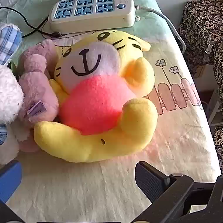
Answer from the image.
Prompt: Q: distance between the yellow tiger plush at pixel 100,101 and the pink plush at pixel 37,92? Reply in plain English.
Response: The estimated distance from the pink plush at pixel 37,92 to the yellow tiger plush at pixel 100,101 is 2.6 inches.

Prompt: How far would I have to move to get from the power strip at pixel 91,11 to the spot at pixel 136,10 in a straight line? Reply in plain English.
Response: The vector from the power strip at pixel 91,11 to the spot at pixel 136,10 has a length of 3.8 inches.

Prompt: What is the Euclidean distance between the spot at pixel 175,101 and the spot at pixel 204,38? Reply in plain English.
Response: The spot at pixel 175,101 and the spot at pixel 204,38 are 14.0 inches apart.

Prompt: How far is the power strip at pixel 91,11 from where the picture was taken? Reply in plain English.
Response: Looking through the camera, the power strip at pixel 91,11 is about 14.8 inches away.

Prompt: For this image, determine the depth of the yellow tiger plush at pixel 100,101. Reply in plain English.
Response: The estimated depth of the yellow tiger plush at pixel 100,101 from the camera is 8.6 inches.

